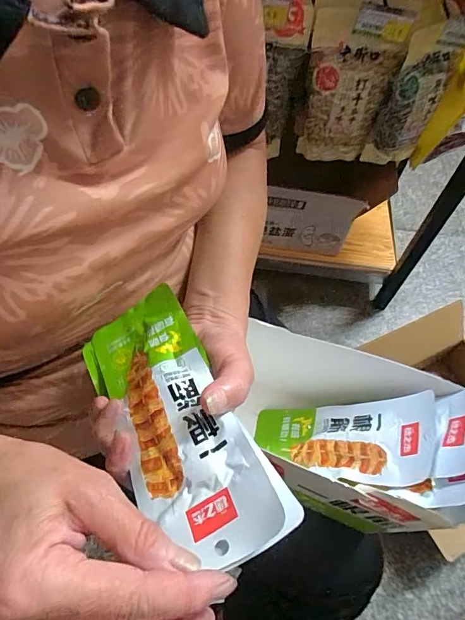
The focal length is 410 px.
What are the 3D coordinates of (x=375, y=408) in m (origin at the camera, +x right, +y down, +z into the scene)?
(0.128, 0.088, 0.368)

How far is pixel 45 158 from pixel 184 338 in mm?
135

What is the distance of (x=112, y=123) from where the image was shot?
224 mm

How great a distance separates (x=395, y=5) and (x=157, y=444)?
2.367 feet

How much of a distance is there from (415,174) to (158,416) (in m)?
1.502

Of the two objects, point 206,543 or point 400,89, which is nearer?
point 206,543

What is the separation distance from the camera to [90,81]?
0.206m

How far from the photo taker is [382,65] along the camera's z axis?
0.715 metres

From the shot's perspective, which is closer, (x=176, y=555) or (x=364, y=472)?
(x=176, y=555)

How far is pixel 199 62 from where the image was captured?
10.35 inches

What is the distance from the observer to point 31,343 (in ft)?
0.906

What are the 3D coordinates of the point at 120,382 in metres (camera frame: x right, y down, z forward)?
(-0.078, 0.050, 0.287)

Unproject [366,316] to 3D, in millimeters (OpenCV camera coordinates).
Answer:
(356, 18, 1101)

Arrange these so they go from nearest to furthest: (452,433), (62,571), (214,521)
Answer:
(62,571) → (214,521) → (452,433)

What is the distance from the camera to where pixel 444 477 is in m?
0.299

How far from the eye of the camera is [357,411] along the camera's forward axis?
38.1cm

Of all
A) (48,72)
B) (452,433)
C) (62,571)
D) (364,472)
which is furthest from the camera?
(364,472)

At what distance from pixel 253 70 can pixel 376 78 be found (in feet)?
1.640

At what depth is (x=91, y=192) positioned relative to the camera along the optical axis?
0.777 ft

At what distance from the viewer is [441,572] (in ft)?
2.625

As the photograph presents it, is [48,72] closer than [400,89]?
Yes

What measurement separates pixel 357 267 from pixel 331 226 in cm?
22.9

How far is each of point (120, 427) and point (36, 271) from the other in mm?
108
